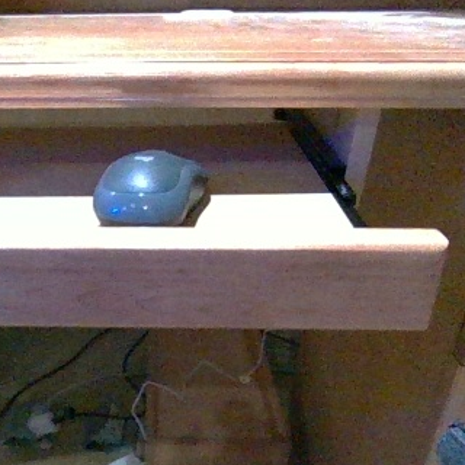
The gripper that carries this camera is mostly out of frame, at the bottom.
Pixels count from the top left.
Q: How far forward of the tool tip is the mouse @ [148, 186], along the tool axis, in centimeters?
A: Roughly 22.4 cm.
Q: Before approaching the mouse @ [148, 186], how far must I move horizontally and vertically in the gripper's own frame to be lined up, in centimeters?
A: Move the gripper 1.0 cm left and 2.4 cm down.
